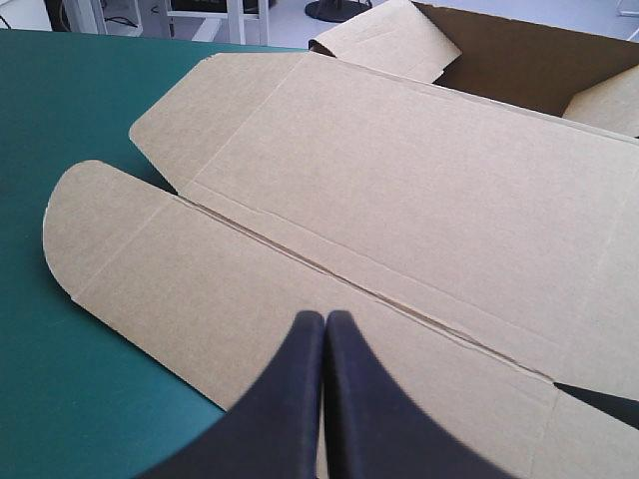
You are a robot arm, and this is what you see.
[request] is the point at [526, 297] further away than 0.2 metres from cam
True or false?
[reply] True.
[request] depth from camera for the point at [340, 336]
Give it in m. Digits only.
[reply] 0.103
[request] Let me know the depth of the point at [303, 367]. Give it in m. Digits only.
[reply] 0.091
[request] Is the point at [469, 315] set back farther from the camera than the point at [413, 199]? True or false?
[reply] False.
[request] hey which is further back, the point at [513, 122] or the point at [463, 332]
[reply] point at [513, 122]
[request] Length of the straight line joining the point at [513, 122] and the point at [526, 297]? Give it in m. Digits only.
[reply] 0.136
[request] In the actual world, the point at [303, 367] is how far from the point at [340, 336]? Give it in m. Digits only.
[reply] 0.015
